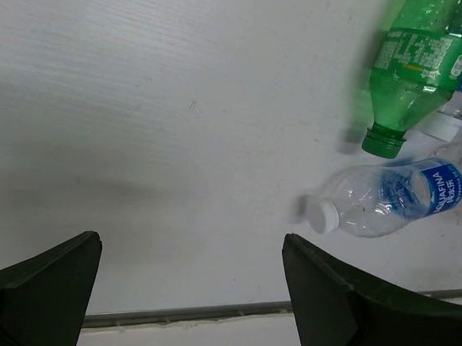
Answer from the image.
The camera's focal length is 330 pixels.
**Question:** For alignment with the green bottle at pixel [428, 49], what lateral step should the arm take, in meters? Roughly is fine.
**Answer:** Maybe 0.16 m to the right.

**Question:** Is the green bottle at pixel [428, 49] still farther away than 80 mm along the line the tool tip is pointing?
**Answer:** Yes.

